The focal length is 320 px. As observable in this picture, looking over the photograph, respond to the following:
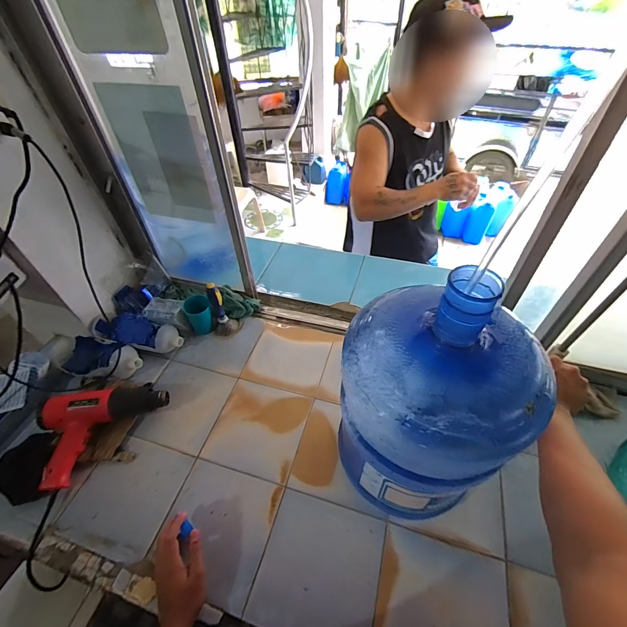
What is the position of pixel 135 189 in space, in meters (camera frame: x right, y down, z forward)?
(-0.472, -0.331, 0.861)

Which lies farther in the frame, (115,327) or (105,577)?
(115,327)

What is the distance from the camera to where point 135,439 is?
74.7 centimetres

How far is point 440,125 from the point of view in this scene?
3.738ft

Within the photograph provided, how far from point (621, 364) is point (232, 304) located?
0.99 m

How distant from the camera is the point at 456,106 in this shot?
3.755 ft

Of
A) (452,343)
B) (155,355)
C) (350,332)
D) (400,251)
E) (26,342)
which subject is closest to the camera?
(452,343)

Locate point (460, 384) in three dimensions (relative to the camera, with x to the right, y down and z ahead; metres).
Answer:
(0.163, 0.078, 0.359)

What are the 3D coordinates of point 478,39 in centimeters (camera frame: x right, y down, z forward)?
(48.2, -80.0, 94.6)

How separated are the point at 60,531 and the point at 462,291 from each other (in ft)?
2.74

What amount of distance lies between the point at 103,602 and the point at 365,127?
7.062 feet

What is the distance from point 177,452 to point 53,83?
2.762ft

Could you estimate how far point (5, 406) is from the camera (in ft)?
2.55

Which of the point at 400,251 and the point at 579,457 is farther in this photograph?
the point at 400,251

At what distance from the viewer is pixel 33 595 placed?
1453mm

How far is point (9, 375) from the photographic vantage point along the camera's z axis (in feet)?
2.57

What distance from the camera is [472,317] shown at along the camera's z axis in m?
0.34

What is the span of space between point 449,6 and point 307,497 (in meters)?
1.24

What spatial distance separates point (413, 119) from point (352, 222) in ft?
1.48

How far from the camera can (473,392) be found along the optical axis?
0.35 meters

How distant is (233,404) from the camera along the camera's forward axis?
2.598ft

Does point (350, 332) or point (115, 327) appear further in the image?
point (115, 327)

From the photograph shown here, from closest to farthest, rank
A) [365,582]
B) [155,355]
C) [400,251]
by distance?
[365,582] < [155,355] < [400,251]
